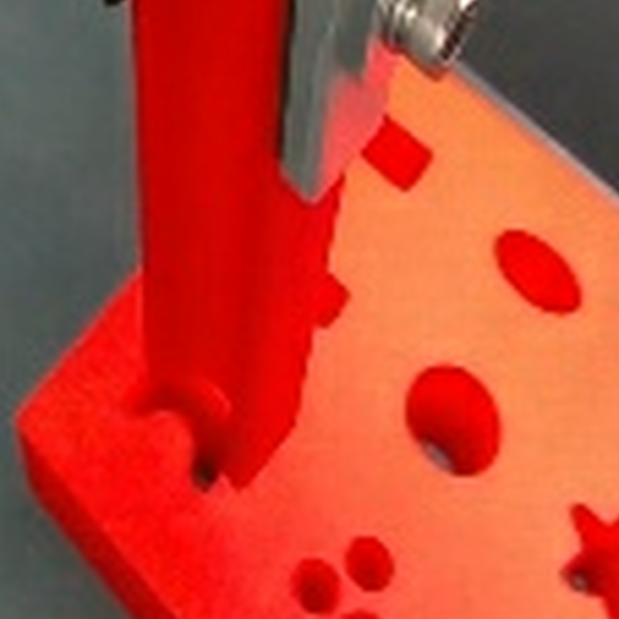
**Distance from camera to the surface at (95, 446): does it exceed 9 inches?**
yes

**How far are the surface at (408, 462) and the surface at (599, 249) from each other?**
Looks like 4.7 inches.

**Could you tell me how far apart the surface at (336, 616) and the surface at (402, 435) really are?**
Around 2.3 inches, point to point.

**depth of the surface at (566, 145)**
The surface at (566, 145) sits about 18.6 inches away.

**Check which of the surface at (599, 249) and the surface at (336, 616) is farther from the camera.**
The surface at (599, 249), it's more distant.

